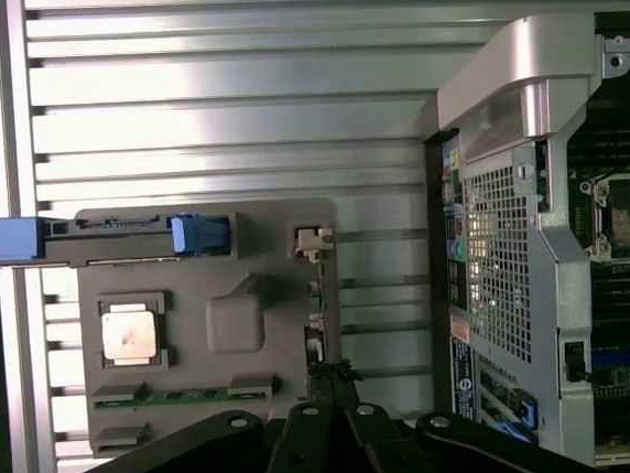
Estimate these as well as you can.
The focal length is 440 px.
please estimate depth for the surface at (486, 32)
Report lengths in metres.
0.370 m
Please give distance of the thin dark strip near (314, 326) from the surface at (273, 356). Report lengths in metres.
0.086 m
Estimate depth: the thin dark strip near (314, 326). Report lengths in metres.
0.300 m
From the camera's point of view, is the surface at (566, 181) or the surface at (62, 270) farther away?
the surface at (62, 270)
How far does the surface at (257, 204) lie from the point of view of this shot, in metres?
0.365 m
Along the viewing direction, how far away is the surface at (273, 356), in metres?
0.368 m
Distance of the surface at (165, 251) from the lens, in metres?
0.212 m
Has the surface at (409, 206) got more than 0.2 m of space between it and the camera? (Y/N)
Y
